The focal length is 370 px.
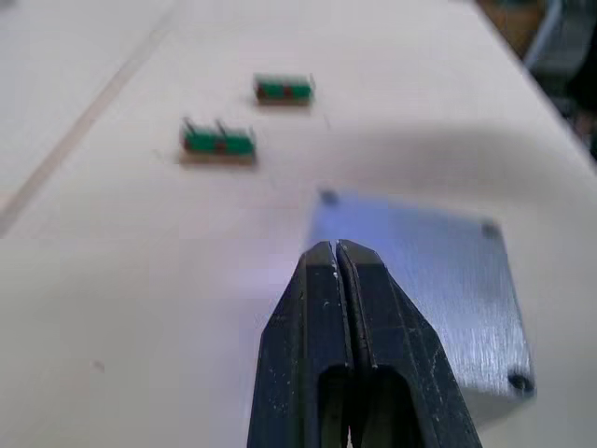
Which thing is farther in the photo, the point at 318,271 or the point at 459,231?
the point at 459,231

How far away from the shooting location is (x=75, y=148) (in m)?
0.272

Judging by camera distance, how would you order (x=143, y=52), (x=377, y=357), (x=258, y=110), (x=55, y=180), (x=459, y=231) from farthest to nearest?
(x=143, y=52) → (x=258, y=110) → (x=55, y=180) → (x=459, y=231) → (x=377, y=357)

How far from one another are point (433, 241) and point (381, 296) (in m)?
0.086

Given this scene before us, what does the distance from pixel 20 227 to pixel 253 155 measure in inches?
6.06

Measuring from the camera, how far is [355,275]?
0.242 ft

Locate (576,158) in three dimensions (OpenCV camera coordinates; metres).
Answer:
(0.235, -0.054, 0.307)

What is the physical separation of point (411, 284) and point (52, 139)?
0.929 feet

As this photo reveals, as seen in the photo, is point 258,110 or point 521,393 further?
point 258,110

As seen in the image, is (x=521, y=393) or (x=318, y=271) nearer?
(x=318, y=271)

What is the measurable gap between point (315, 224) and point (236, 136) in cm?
13.5

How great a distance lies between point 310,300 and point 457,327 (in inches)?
3.18

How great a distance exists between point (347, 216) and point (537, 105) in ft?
1.083

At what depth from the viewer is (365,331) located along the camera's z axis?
2.47 inches

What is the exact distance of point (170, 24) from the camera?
448 mm

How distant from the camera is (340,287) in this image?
7.3 centimetres

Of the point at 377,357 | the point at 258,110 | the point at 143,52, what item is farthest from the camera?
the point at 143,52

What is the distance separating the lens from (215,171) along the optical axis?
0.258 m

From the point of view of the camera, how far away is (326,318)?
6.5 centimetres

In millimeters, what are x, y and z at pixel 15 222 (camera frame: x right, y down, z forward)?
(-172, 0, 221)

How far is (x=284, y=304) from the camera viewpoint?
71 millimetres

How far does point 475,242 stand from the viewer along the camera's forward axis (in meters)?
0.148

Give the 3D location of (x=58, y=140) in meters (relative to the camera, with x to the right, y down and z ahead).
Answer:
(-0.182, -0.062, 0.277)
